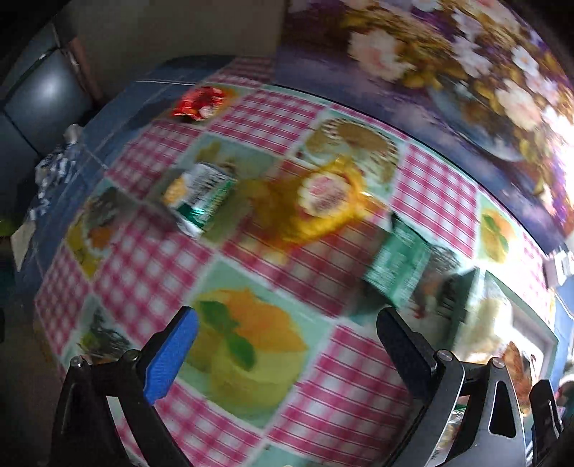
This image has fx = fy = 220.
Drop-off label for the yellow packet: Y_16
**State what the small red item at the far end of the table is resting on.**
The patterned tablecloth

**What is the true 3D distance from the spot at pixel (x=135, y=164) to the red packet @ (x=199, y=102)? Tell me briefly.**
approx 123 mm

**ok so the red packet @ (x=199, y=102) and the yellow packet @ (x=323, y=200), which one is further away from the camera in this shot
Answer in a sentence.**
The red packet is farther.

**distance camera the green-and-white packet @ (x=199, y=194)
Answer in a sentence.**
I'd say 185 mm.

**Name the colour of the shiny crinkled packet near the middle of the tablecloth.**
Yellow-gold

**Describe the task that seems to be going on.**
A gripper seems to be picking up small packets from a table, perhaps to put them in the bin at the right.

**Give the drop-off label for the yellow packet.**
Y_16

